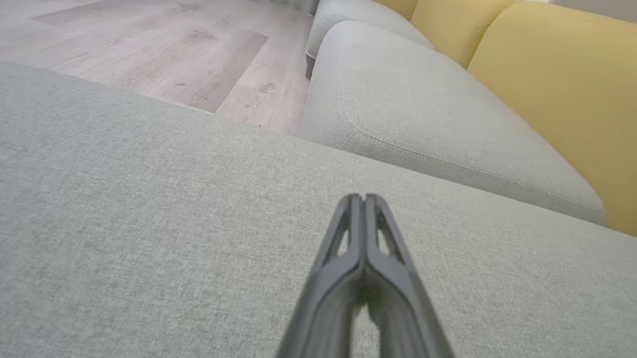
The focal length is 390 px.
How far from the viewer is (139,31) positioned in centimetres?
160.7

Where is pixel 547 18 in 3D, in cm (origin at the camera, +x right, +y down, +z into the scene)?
(72.3, -51.2, 113.3)

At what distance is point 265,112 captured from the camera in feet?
4.40

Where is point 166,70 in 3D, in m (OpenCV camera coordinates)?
(-0.520, -0.377, 1.376)

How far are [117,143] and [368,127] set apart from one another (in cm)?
38.3

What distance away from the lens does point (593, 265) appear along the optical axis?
337 mm

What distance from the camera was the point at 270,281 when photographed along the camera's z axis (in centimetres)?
21.4

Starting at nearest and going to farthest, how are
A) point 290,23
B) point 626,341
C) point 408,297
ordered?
point 408,297, point 626,341, point 290,23

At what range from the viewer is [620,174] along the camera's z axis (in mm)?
699

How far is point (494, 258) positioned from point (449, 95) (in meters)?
0.59

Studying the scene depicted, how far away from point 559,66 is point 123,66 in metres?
1.33

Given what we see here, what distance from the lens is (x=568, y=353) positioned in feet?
0.74

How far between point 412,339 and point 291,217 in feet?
0.69

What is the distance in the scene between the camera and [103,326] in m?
0.17

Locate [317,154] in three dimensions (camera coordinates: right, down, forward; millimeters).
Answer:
(0, -25, 386)

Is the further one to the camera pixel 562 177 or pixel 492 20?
pixel 492 20

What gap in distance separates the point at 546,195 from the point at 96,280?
65.0 cm

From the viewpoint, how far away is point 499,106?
3.135 ft

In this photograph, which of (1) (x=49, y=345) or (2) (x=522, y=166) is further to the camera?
(2) (x=522, y=166)

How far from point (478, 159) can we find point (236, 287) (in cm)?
51.4

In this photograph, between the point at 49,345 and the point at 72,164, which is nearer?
the point at 49,345

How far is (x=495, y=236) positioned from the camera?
0.33 meters

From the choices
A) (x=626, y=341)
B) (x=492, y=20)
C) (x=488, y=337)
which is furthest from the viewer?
(x=492, y=20)
